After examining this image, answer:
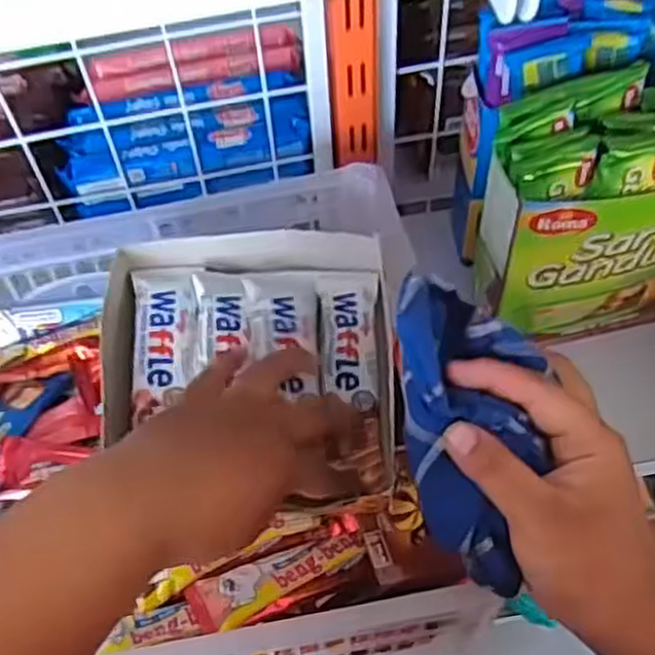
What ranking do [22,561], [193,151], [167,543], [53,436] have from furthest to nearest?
1. [193,151]
2. [53,436]
3. [167,543]
4. [22,561]

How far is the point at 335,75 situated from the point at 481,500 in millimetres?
381

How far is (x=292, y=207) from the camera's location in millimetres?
552

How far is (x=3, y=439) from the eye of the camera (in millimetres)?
497

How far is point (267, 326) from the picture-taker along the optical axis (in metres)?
0.47

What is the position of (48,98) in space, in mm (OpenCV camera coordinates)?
(-245, -190, 734)

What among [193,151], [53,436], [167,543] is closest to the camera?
[167,543]

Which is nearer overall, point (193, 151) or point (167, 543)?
point (167, 543)

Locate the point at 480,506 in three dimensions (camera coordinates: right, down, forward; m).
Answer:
(0.070, 0.083, 0.335)

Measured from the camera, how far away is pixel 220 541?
341mm

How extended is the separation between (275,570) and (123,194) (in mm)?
371

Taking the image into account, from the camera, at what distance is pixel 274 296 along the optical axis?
480mm

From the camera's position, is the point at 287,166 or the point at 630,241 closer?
the point at 630,241

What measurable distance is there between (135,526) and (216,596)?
134 millimetres

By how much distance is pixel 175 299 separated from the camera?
0.49 metres

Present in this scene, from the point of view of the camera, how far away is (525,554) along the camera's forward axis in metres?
0.32

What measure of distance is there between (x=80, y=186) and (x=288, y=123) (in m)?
0.18

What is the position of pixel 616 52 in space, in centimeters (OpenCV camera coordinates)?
(19.0, -17.1, 54.5)

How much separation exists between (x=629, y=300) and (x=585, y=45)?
178 millimetres

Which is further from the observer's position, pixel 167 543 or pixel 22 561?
pixel 167 543

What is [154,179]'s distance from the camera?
0.67m

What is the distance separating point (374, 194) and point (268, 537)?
0.24 metres

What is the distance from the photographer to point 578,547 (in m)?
0.32
